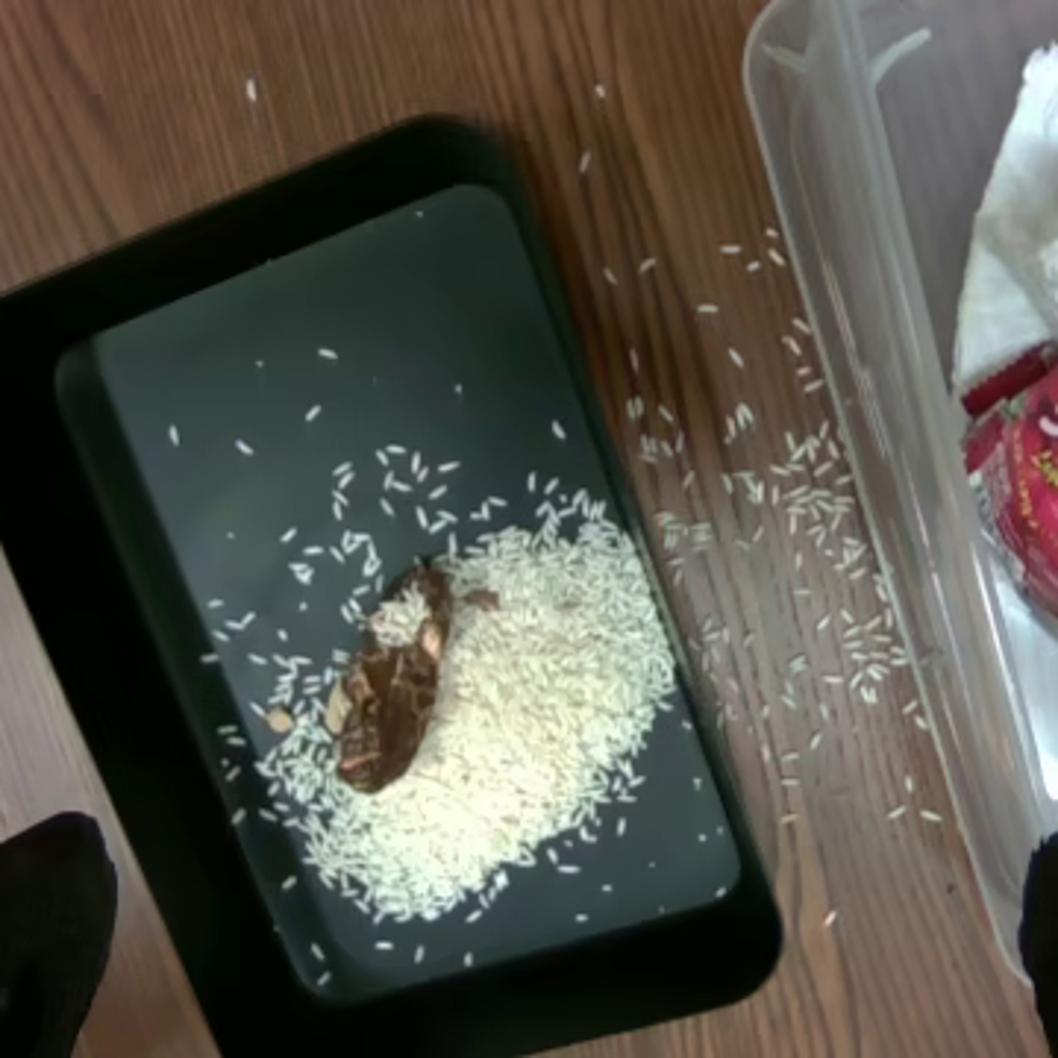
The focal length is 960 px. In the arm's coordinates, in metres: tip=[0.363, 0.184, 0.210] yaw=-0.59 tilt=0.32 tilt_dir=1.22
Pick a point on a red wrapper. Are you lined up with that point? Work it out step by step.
Red wrapper: at (1035, 456)
Spot straight below the gripper: (624, 544)
Gap right in the image ≈ 0.115 m
Gap up in the image ≈ 0.031 m
Image right, in the arm's axes = (cos(yaw), sin(yaw)) = (cos(-0.59), sin(-0.59)) = (0.831, -0.556)
Image up, in the arm's axes = (-sin(yaw), cos(yaw)) = (0.556, 0.831)
Move = gap right · image right + gap up · image up = 0.115 · (0.831, -0.556) + 0.031 · (0.556, 0.831) = (0.113, -0.038) m
New position = tip + move = (0.363, 0.184) + (0.113, -0.038) = (0.476, 0.146) m
Length of the move = √(0.113² + (-0.038)²) = 0.119 m
Lined up (within 0.02 m)? 0.119 ≥ 0.02, so no
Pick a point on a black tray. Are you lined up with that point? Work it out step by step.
Black tray: at (57, 392)
Spot straight below the gripper: (624, 544)
Gap right in the image ≈ -0.189 m
Gap up in the image ≈ 0.045 m
Image right, in the arm's axes = (cos(yaw), sin(yaw)) = (cos(-0.59), sin(-0.59)) = (0.831, -0.556)
Image up, in the arm's axes = (-sin(yaw), cos(yaw)) = (0.556, 0.831)
Move = gap right · image right + gap up · image up = -0.189 · (0.831, -0.556) + 0.045 · (0.556, 0.831) = (-0.132, 0.142) m
New position = tip + move = (0.363, 0.184) + (-0.132, 0.142) = (0.231, 0.326) m
Length of the move = √((-0.132)² + 0.142²) = 0.194 m
Lined up (within 0.02 m)? 0.194 ≥ 0.02, so no
